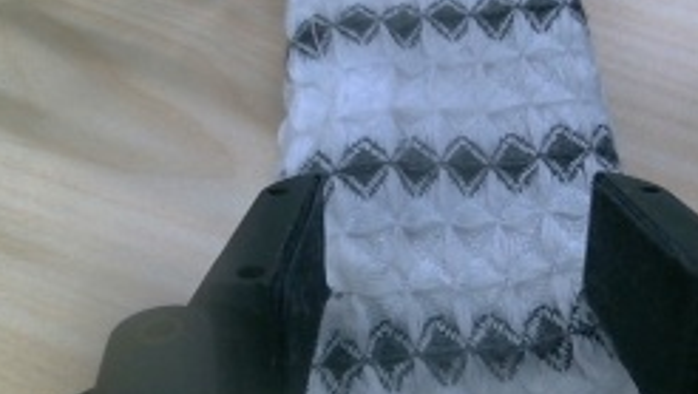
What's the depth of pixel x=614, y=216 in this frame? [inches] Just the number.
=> 3.3
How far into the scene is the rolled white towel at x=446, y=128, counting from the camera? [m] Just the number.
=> 0.141
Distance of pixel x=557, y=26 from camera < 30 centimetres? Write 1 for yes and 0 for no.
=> 1
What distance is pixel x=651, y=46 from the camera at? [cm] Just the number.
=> 16.5
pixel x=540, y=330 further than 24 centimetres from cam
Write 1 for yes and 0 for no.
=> 0
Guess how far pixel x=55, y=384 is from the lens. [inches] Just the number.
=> 5.2
